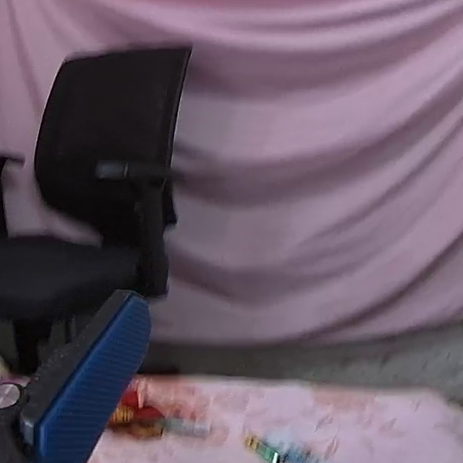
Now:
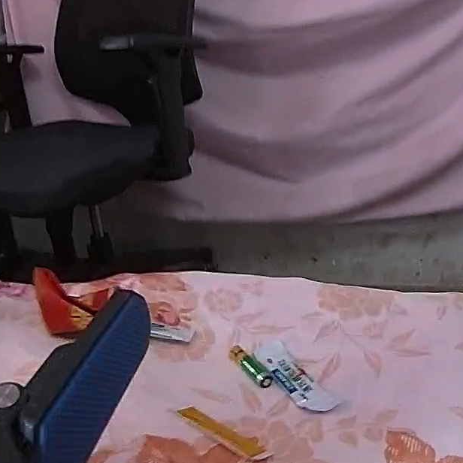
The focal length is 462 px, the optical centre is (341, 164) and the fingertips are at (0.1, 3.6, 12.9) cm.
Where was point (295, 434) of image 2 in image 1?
out of view
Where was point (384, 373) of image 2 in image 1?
[377, 449]
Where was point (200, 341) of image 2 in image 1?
[217, 432]
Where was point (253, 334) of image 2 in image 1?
[263, 425]
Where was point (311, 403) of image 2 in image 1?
out of view
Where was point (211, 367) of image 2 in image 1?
[231, 451]
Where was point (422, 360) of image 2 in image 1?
[406, 438]
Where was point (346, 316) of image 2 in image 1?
[339, 410]
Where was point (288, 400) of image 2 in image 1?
out of view
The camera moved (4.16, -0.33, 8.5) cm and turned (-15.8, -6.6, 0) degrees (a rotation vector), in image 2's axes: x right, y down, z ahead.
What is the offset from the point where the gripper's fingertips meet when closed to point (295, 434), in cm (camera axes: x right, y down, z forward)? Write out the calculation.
In image 1: out of view, so can't triangulate
Estimated depth ~ 23.3 cm
Right of the camera ~ -2.7 cm
Down from the camera ~ 15.6 cm
From the fingertips = (right, down, depth) - fingertips = (-2.7, 15.6, 23.3) - (0.1, 3.6, 12.9) = (-2.8, 12.0, 10.4) cm
Between the fingers? no
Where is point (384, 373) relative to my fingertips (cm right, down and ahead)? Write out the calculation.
In image 1: (377, 449)
Lens distortion: too large to triangulate
Estimated depth ~ 28.7 cm
Right of the camera ~ 2.9 cm
Down from the camera ~ 14.1 cm
From the fingertips = (right, down, depth) - fingertips = (2.9, 14.1, 28.7) - (0.1, 3.6, 12.9) = (2.8, 10.5, 15.8) cm
Between the fingers? no
